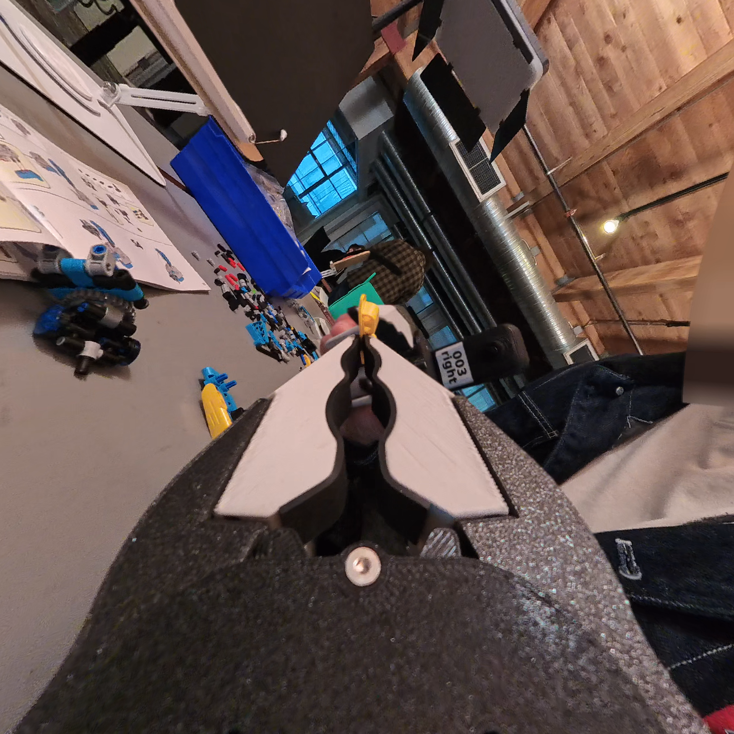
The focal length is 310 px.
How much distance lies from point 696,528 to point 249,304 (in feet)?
1.60

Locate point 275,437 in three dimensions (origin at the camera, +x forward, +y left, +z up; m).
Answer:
(0.081, 0.024, -0.019)

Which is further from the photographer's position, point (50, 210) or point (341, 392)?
point (50, 210)

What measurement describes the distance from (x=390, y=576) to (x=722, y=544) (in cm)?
25.9

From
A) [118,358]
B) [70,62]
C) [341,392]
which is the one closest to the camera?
[341,392]

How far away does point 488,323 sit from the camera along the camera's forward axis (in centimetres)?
500.0

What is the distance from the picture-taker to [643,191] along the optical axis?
268.0 centimetres

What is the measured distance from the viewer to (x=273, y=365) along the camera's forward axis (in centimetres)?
39.4

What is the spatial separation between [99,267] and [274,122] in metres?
0.42

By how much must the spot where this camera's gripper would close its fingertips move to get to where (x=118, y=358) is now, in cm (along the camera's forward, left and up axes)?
(0.9, 13.0, -1.0)

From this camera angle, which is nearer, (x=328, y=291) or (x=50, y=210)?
(x=50, y=210)

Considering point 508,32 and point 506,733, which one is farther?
point 508,32

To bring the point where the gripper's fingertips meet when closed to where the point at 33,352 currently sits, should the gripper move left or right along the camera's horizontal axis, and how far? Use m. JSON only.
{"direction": "left", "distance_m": 0.145}

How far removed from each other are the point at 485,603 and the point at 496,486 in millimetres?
26

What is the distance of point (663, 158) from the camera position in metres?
2.41

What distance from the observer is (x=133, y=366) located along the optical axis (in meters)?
0.18

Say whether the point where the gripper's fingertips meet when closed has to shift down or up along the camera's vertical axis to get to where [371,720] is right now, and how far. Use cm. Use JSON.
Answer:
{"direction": "down", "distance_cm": 5.7}

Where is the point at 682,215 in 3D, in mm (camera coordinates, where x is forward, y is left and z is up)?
(2540, -2600, 1250)

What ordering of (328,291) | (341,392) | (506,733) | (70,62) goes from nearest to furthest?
(506,733), (341,392), (70,62), (328,291)

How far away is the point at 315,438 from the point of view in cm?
8.1

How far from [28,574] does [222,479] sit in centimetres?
8.3

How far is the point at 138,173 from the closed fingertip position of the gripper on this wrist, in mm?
415

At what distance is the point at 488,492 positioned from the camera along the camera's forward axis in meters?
0.07

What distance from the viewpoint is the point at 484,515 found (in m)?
0.06

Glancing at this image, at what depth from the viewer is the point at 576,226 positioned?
2.81 meters

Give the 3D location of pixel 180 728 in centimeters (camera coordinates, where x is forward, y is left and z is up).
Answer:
(3.7, 2.2, -4.3)

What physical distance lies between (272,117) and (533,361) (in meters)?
5.24
